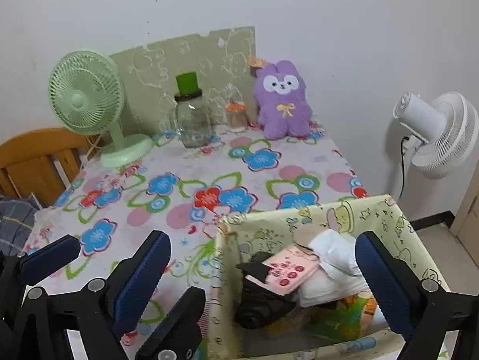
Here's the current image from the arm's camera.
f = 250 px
**Question:** Give me the width of the purple plush bunny at <284, 101>, please. Measure in m.
**Answer:** 0.132 meters

**Question:** Given the pink pouch at <292, 271> and the pale yellow cartoon-print box at <296, 359>, return the one closer to the camera.
**Answer:** The pale yellow cartoon-print box

